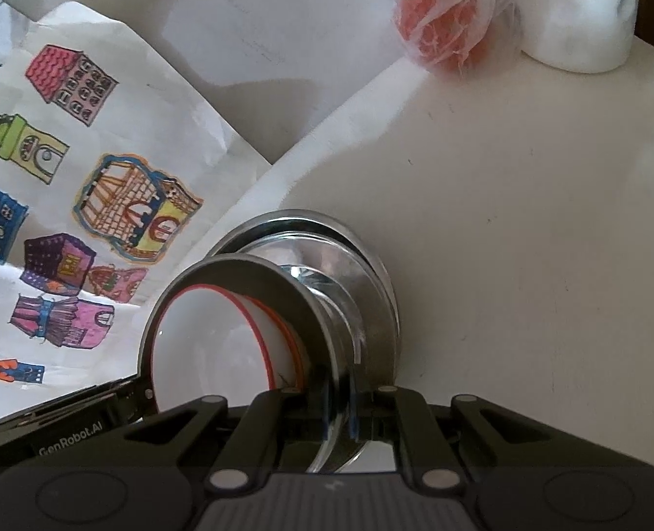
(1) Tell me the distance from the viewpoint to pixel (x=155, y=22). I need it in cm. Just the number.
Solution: 16.2
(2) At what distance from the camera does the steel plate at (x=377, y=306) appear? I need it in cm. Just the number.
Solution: 16.9
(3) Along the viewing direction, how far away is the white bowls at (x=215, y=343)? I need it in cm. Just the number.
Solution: 14.7
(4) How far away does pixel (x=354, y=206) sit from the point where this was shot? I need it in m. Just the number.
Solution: 0.243
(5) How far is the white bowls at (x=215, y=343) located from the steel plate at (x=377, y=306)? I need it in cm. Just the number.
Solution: 7.7
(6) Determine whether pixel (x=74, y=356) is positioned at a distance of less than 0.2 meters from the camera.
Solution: No
